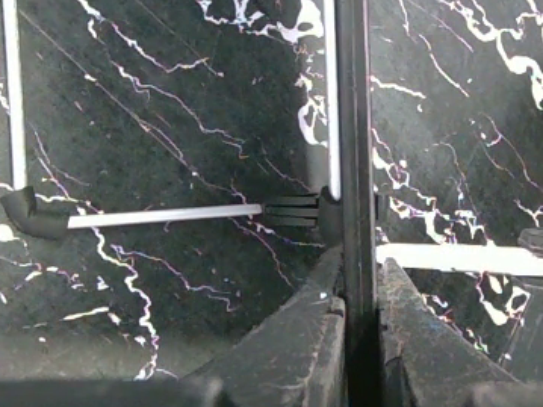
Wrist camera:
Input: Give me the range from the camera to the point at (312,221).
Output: 328 millimeters.
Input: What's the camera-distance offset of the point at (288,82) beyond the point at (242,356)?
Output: 237 millimeters.
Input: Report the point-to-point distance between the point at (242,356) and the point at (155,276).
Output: 206 millimeters.
